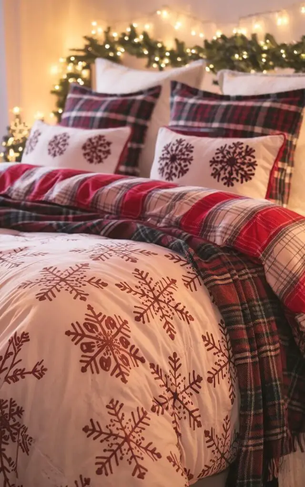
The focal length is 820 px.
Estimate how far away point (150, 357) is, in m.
2.150
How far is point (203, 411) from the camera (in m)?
2.231
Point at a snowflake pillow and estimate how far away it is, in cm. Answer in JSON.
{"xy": [218, 162], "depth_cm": 312.3}
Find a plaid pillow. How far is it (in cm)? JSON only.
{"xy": [113, 116], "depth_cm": 366.7}
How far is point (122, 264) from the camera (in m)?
2.320
